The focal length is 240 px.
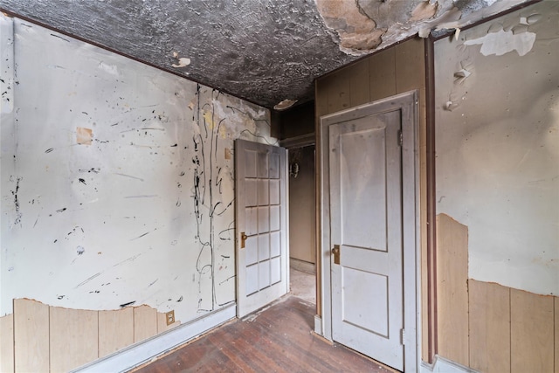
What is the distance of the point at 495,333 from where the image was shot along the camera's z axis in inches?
58.6

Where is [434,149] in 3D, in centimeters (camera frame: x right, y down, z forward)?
(112, -26, 170)

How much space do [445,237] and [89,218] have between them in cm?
254

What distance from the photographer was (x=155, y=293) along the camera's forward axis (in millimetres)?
2021

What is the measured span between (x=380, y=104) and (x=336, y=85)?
1.56ft

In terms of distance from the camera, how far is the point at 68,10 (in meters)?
1.40

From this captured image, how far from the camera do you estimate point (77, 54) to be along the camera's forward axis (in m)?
1.66

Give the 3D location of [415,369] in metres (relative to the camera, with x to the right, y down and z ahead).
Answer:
(0.98, 1.32, 1.69)

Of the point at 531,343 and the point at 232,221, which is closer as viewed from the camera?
the point at 531,343

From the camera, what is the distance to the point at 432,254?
1.67 meters

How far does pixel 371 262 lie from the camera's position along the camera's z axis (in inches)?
75.7

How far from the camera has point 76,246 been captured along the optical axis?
1.64m

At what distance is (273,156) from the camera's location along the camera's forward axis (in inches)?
120

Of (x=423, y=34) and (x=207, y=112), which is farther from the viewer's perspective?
(x=207, y=112)

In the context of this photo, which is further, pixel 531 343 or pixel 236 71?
pixel 236 71

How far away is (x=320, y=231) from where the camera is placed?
2.26 metres

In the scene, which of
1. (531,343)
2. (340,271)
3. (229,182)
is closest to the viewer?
(531,343)

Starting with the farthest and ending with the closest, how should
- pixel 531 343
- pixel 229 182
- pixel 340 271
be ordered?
pixel 229 182 → pixel 340 271 → pixel 531 343

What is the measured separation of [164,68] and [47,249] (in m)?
1.63

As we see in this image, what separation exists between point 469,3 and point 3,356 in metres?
3.41

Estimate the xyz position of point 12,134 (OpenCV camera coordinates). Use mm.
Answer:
(-1615, -312, 1425)

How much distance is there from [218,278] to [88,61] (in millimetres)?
2170

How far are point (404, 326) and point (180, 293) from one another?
6.24 ft
